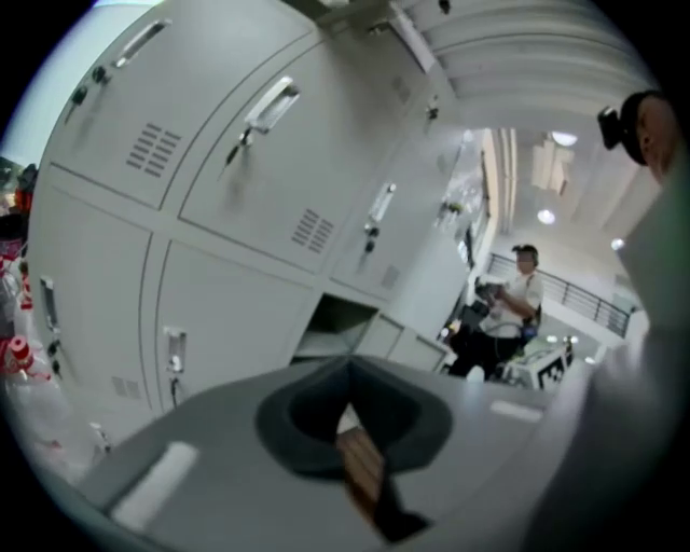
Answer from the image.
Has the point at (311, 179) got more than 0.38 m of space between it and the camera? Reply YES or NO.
NO
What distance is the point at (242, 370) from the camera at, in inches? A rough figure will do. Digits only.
12
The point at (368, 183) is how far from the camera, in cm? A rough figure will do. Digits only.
33
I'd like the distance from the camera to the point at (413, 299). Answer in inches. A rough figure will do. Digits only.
22
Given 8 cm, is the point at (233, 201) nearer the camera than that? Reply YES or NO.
NO
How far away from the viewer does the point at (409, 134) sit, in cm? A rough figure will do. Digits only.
34
